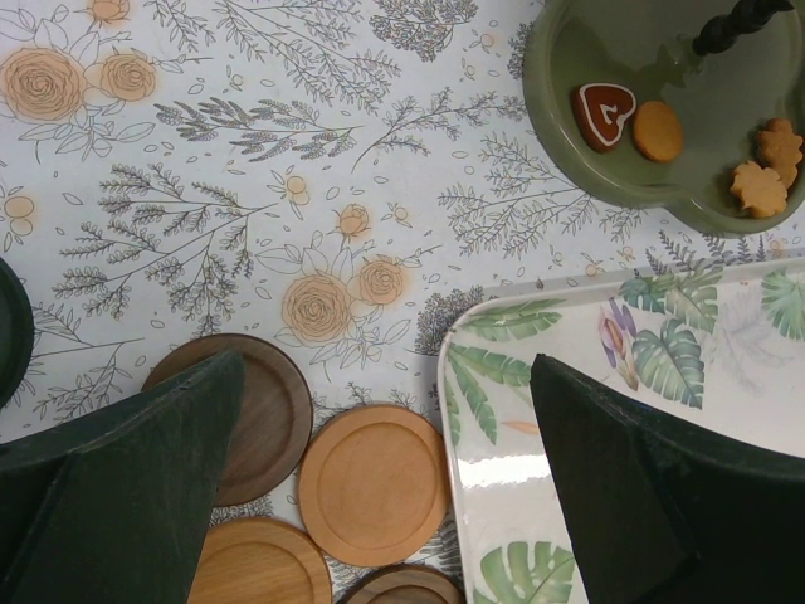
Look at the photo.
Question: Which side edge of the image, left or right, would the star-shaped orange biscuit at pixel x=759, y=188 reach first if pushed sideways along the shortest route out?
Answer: Right.

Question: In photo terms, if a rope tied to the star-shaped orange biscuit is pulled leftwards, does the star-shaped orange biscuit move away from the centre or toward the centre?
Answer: Toward the centre.

